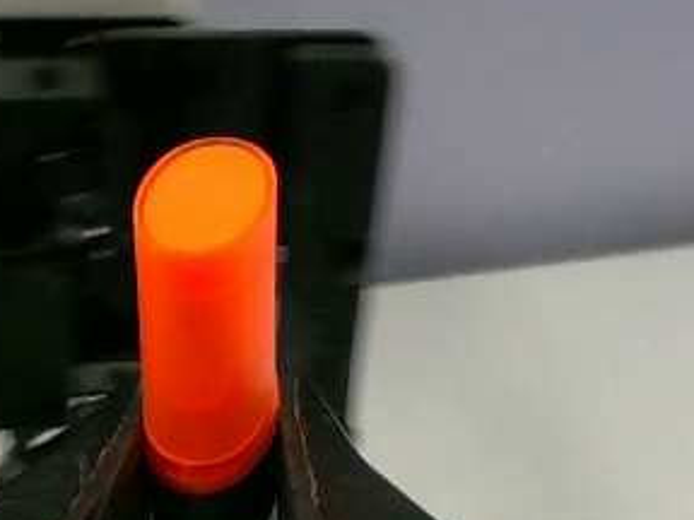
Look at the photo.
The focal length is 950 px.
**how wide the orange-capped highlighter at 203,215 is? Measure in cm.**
~1.5cm

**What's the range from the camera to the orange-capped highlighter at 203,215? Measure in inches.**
~4.0in

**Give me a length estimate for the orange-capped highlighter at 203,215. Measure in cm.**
~4.3cm

